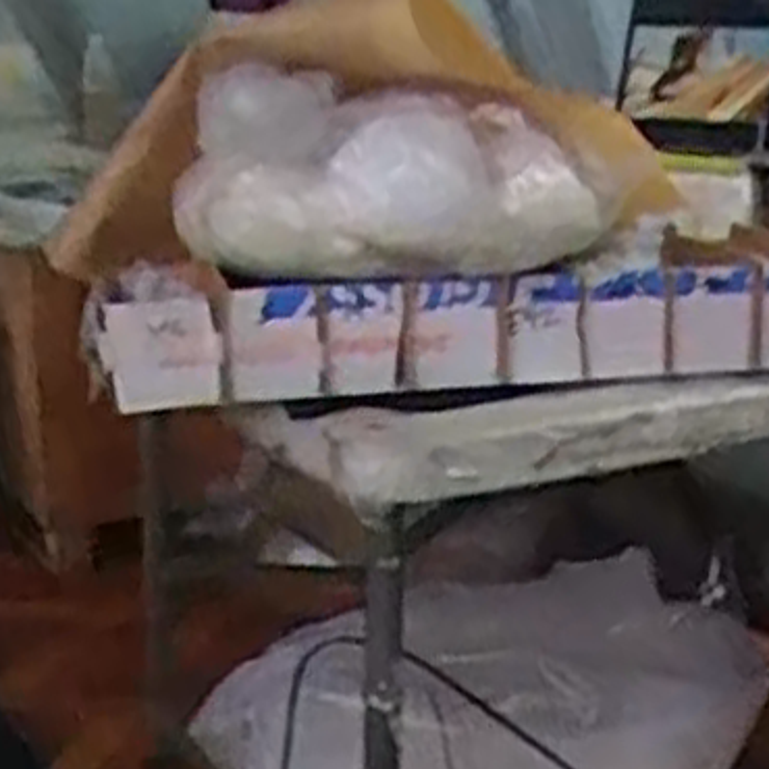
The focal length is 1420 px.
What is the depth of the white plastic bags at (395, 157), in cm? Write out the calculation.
Opposite edges: (192, 162), (610, 226)
Actual size: about 28.9 cm
Size in pixels = sqrt((610 - 192)^2 + (226 - 162)^2) = 423 px
Depth = focal length * actual size / size in pixels = 1420 * 28.9 / 423 = 97.0 cm
